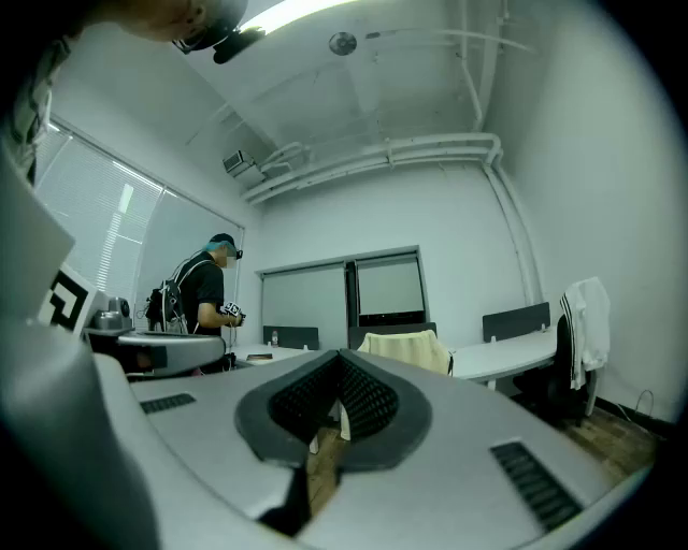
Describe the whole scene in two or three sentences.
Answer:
A fisheye view looks past a pair of dark gripper fingers into a white-walled room with pipes running along the upper walls. A person in a dark shirt and cap, wearing a backpack, stands on the left near windows with blinds. White desks with dark dividers line the far side, and garments or cloths hang over chairs there.
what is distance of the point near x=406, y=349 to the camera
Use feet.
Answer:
1.9 feet.
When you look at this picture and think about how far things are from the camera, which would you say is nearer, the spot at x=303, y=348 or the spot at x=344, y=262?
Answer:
The spot at x=303, y=348.
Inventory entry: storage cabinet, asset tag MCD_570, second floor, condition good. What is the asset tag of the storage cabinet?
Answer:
MCD_570
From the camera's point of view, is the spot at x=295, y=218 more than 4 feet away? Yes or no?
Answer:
Yes.
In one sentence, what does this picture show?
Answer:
It shows a wide-angle view from a gripper in an office-like room, with a person wearing a backpack standing by the windows and desks along the far wall.
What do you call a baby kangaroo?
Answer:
A joey
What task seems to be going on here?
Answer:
Unclear; perhaps recording with hand-held grippers
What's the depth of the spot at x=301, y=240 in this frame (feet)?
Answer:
6.6 feet.
